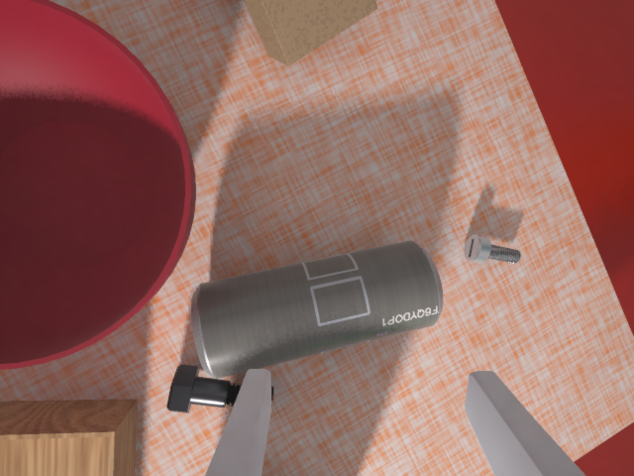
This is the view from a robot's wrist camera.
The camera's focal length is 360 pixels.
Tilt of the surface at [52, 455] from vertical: 90°
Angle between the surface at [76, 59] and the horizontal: 62°
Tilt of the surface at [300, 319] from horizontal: 3°
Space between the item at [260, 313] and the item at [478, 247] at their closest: 4.1 cm
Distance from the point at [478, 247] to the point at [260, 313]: 14.8 cm
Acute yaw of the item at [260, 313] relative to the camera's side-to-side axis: 11°
